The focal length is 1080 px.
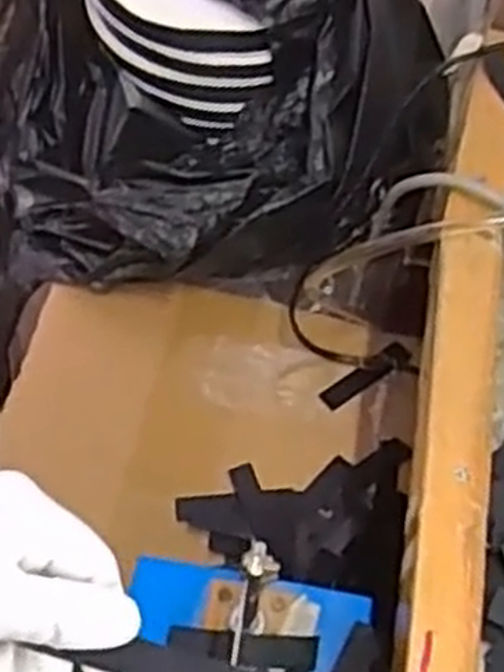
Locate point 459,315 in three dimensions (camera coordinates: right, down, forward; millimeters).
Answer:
(96, -9, 495)

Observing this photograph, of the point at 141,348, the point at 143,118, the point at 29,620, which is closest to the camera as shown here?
the point at 29,620

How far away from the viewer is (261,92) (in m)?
0.781

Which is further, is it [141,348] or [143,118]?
[143,118]

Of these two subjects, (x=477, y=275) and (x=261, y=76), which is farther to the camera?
(x=261, y=76)

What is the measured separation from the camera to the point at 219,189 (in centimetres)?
70.4

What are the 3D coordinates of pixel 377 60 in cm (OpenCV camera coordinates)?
(8.6, -18.8, 74.7)

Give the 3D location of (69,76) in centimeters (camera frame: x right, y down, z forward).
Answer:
(-13.5, -19.2, 81.6)

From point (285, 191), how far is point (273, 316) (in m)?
0.089

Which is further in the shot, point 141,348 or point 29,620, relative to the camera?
point 141,348

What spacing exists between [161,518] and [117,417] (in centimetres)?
7.6

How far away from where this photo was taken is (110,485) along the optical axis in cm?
65.9

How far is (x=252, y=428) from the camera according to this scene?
68.2cm

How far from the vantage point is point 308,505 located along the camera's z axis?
0.661 m

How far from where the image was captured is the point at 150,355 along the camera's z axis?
2.340 ft

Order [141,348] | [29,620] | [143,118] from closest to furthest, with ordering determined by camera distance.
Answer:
1. [29,620]
2. [141,348]
3. [143,118]

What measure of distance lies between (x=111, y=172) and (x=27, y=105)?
103 millimetres

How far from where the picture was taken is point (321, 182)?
70.1cm

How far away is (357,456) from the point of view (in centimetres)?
68.3

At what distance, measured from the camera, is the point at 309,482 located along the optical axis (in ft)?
2.193

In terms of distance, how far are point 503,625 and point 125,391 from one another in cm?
33.2

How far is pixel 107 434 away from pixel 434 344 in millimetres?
266

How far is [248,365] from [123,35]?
0.822 ft
